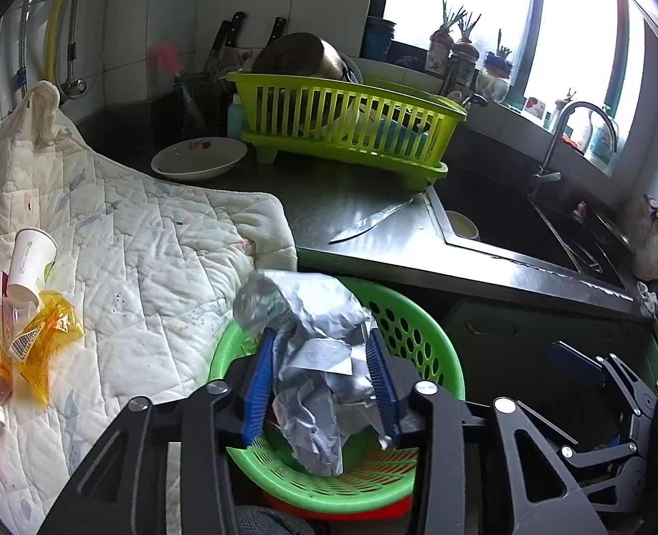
In camera coordinates, the surface at <519, 216> has a depth of 671 millimeters.
The distance between the lens and the surface at <253, 464> is 180 millimeters.
The surface at <249, 399> lies at roughly 73 millimeters from the camera.
The range from the camera to the surface at <173, 258> is 271 millimeters.
The camera is separated from the surface at <496, 139> by 649 millimeters.
